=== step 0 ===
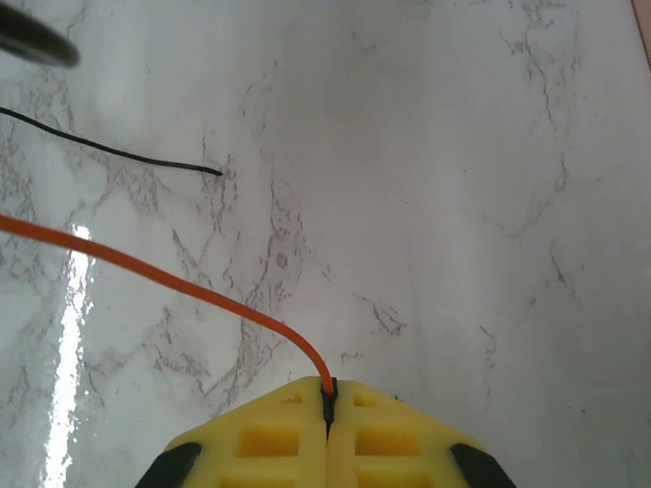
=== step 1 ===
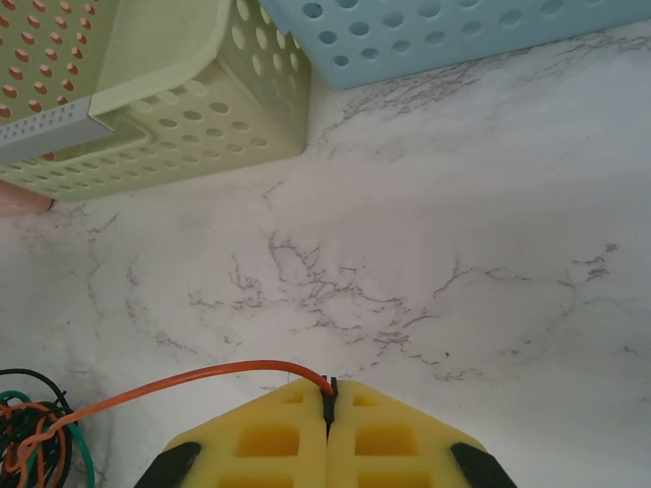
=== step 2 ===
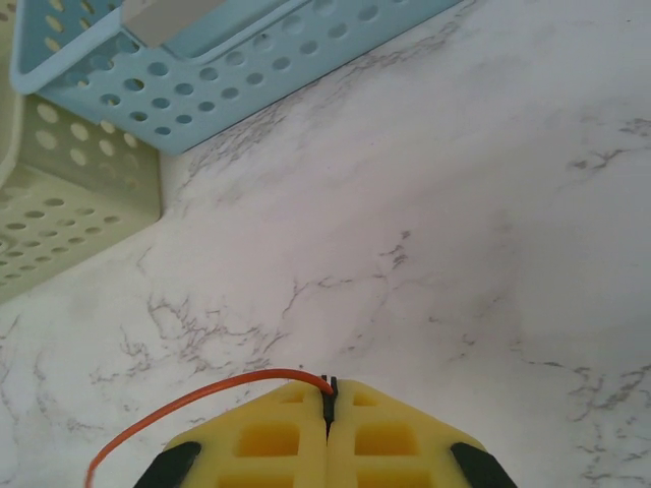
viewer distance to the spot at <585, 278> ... 5.2 inches
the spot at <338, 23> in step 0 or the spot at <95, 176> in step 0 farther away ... the spot at <338, 23> in step 0
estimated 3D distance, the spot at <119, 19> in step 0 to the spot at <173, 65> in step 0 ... 1.3 inches
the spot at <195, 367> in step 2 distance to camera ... 7.7 inches
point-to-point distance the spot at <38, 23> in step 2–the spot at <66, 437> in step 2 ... 8.4 inches
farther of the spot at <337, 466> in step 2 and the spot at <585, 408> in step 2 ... the spot at <585, 408> in step 2
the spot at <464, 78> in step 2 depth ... 6.7 inches
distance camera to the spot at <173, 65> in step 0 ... 6.5 inches
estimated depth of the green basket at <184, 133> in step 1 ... 7.4 inches
